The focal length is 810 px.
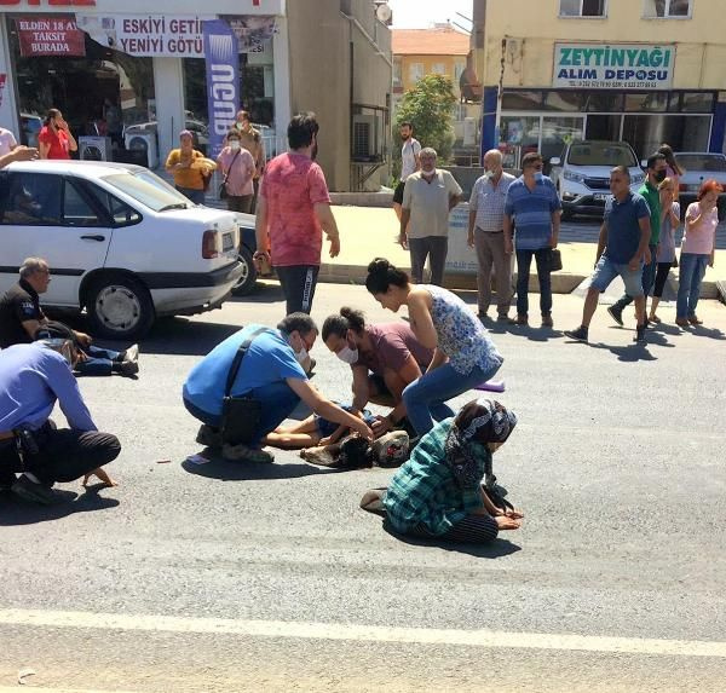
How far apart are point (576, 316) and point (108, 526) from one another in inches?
287

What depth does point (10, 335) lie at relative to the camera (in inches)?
245

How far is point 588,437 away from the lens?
5855mm

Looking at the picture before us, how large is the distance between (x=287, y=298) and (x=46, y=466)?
2.90m

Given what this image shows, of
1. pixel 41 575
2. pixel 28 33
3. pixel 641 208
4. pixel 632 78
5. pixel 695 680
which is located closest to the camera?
pixel 695 680

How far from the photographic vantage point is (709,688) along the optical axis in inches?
121

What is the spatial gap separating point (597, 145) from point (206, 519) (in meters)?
18.4

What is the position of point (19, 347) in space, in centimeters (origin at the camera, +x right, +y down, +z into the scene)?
(-186, 1, 437)

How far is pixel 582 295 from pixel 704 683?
8.96 meters

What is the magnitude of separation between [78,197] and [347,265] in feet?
16.4

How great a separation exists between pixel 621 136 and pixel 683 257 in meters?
16.6

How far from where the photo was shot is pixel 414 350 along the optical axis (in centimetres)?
570

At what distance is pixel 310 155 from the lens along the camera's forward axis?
661cm

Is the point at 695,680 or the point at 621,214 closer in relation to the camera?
the point at 695,680

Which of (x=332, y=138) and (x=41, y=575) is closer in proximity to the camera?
(x=41, y=575)

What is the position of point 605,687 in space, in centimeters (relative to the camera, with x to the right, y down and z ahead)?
(92, 130, 306)

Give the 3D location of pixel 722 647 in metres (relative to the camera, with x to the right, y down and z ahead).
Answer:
(1.48, 1.24, 3.32)

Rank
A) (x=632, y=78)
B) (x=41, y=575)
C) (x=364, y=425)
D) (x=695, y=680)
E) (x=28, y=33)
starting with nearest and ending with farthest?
(x=695, y=680) → (x=41, y=575) → (x=364, y=425) → (x=28, y=33) → (x=632, y=78)

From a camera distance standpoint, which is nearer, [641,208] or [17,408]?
[17,408]

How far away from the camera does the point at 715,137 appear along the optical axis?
23969mm

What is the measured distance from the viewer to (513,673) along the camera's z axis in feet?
10.3

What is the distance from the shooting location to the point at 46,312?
8273 millimetres

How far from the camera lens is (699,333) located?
9328 millimetres
